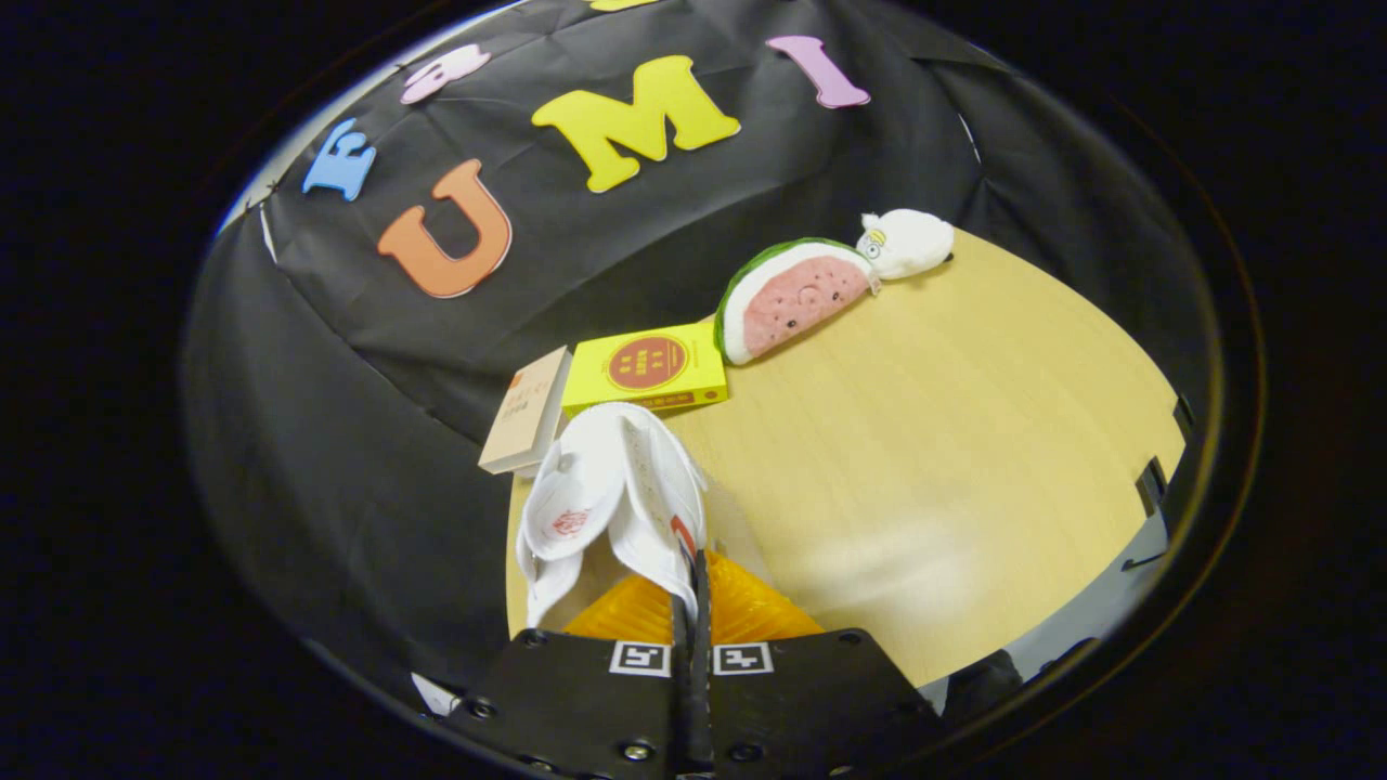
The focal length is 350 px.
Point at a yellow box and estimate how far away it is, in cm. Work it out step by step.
Position in the image: (652, 369)
Edge pixels: (565, 383), (722, 360)
Size in the image = √((722 - 565)² + (383 - 360)²) = 159 px
Physical size ≈ 25.2 cm
Distance = focal length × physical size / size in the image = 350 × 25.2 / 159 = 55.5 cm
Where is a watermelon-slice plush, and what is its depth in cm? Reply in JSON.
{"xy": [806, 277], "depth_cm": 47.1}
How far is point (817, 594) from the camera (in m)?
0.288
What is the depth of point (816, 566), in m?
0.312
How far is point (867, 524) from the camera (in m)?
0.317
